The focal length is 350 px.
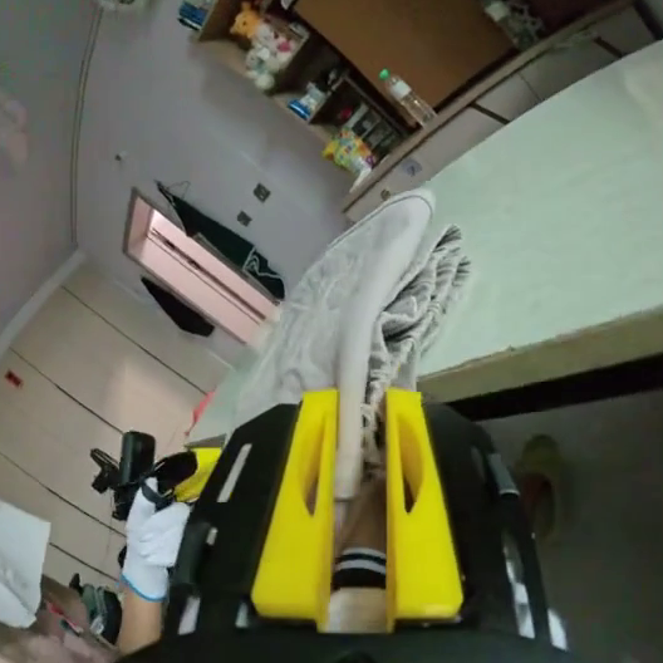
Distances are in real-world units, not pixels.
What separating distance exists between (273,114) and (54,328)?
11.563 feet

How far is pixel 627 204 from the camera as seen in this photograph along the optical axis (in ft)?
0.423

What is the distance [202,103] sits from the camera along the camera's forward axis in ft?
6.924

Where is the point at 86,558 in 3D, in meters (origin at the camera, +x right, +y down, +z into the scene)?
(-2.771, 2.285, 2.816)

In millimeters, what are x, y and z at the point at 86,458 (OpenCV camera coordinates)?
(-2782, 1281, 3269)

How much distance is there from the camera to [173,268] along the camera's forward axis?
383.4 cm

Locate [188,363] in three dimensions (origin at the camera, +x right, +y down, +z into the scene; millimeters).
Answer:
(-1801, 357, 4287)

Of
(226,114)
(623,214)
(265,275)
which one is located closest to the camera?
(623,214)

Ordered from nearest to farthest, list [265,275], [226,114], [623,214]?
[623,214]
[226,114]
[265,275]

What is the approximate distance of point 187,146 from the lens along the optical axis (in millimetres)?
2427

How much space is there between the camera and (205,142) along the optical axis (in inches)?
92.80

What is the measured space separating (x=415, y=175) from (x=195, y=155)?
1865 mm

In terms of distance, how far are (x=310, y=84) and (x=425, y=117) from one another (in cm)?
77.4

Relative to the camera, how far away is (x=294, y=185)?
2.387 meters

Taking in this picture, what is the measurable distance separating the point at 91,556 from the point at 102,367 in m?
2.148

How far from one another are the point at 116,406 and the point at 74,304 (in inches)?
54.42

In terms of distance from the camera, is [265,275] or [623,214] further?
[265,275]

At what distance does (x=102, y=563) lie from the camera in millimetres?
2878

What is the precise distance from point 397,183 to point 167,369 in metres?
3.667

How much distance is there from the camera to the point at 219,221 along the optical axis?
2898 mm

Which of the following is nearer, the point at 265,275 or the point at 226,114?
the point at 226,114

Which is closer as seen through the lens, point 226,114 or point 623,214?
point 623,214

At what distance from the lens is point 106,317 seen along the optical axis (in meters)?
3.945
